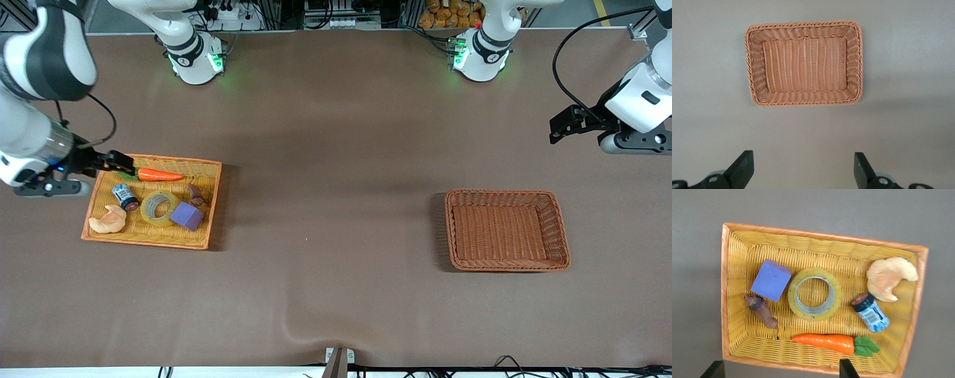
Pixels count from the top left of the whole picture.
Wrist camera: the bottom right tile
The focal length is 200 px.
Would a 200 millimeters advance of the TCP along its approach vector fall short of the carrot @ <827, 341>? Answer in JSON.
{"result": true}
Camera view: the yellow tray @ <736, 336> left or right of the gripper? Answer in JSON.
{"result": "left"}
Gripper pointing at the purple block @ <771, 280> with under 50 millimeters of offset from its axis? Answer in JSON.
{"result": false}
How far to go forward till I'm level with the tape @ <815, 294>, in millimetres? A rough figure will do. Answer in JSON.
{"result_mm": 290}
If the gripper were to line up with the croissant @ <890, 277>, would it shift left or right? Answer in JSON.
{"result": "right"}
